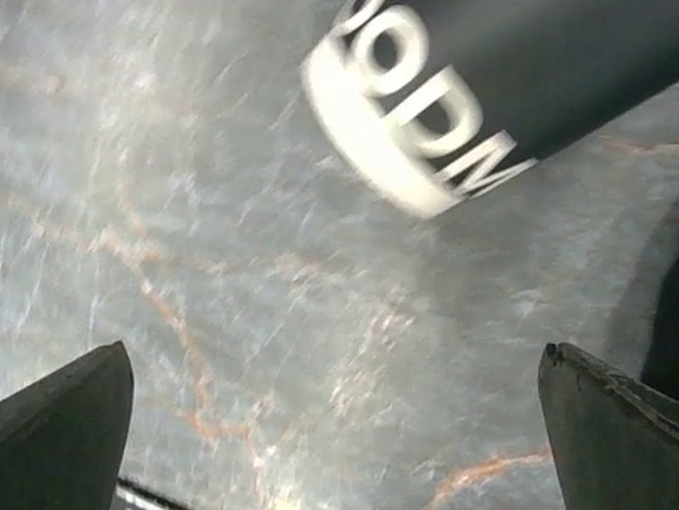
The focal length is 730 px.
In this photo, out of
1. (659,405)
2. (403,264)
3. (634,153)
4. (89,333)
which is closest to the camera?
(659,405)

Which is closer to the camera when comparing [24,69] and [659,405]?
[659,405]

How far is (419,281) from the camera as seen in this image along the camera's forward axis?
0.863 feet

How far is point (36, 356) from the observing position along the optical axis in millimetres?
292

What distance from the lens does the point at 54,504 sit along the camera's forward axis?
10.7 cm

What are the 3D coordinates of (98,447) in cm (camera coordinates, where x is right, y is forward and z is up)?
(-4.2, 12.6, -3.4)

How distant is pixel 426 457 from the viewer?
28.5cm

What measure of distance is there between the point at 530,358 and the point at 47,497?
199 mm

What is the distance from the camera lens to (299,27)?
241mm

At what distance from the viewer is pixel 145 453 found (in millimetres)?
300

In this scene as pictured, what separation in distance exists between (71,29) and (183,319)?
0.111 meters

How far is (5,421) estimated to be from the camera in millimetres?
99

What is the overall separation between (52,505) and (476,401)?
195 mm

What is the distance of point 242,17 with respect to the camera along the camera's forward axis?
0.242 meters

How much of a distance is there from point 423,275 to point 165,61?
11.7 cm

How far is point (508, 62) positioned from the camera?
166mm

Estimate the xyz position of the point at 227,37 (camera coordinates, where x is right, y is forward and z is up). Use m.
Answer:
(-0.037, 0.244, 0.072)

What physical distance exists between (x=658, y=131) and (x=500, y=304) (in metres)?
0.078

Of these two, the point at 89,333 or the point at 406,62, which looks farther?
the point at 89,333

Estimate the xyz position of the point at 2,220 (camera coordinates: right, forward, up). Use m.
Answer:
(-0.128, 0.275, 0.013)

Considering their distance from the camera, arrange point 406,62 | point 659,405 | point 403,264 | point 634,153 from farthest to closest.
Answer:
point 403,264
point 634,153
point 406,62
point 659,405

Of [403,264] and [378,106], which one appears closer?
[378,106]
